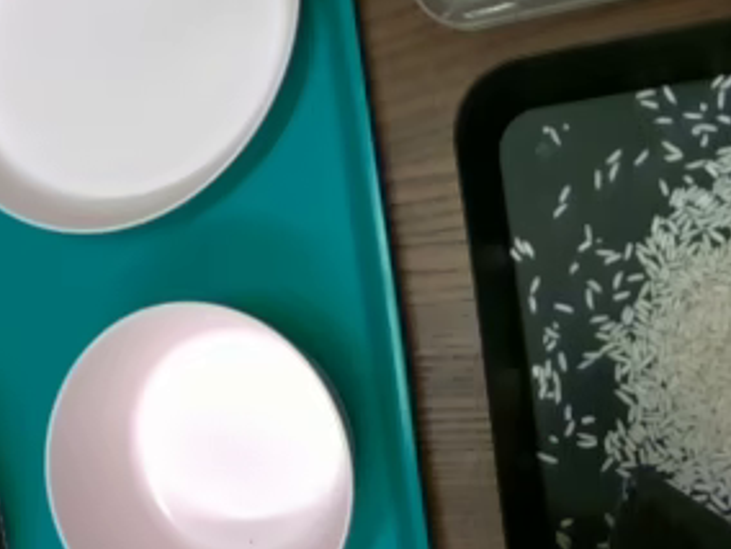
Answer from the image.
camera-to-pixel (629, 423) distance (centimeters) = 30.4
est. distance pixel (348, 266) to pixel (402, 233) (centimeters) = 2.5
est. distance pixel (335, 498) to pixel (407, 501) (centimeters) = 2.7
camera depth of pixel (171, 199) (centimeters) = 33.6
pixel (348, 266) distance from viewpoint (centimeters) = 33.1
pixel (166, 55) range from camera (centimeters) = 34.8
pixel (335, 498) range from camera (centimeters) = 32.2
pixel (402, 233) depth from viewpoint (centimeters) = 32.5
